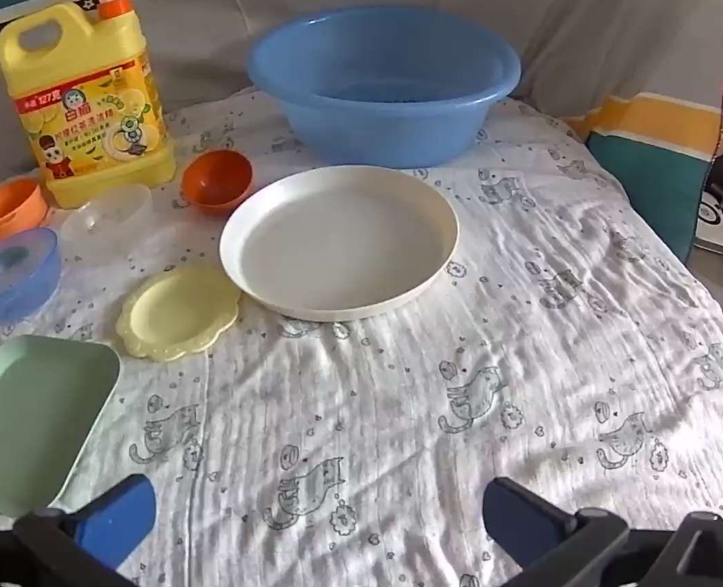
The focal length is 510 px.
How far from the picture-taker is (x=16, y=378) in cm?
33.0

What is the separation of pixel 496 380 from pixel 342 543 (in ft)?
0.452

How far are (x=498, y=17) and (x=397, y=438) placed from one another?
53.2 cm

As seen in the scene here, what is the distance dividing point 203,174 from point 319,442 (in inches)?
11.40

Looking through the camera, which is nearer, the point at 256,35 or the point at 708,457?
the point at 708,457

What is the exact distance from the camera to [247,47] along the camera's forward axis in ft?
1.893

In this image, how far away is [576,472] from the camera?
0.260 metres

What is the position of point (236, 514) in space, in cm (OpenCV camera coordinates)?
(-6.8, 12.1, 25.6)

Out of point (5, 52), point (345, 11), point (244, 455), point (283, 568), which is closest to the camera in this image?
point (283, 568)

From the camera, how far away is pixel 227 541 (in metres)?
0.244

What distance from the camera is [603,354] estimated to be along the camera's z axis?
1.052 feet

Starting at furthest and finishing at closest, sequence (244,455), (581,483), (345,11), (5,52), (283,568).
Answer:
(345,11)
(5,52)
(244,455)
(581,483)
(283,568)

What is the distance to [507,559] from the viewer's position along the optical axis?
0.228 meters

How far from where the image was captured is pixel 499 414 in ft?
0.959

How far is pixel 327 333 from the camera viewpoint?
0.351 m

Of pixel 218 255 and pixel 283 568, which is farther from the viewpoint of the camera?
pixel 218 255

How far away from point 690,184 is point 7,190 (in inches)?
30.49

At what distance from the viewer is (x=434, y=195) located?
428 millimetres

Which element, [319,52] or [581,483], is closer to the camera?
[581,483]

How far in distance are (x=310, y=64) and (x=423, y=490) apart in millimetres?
498

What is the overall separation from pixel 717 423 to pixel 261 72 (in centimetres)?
48.4

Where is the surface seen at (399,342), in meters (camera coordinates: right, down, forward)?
(0.025, 0.032, 0.340)

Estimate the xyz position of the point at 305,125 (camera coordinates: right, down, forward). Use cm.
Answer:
(-5.1, -16.3, 47.0)
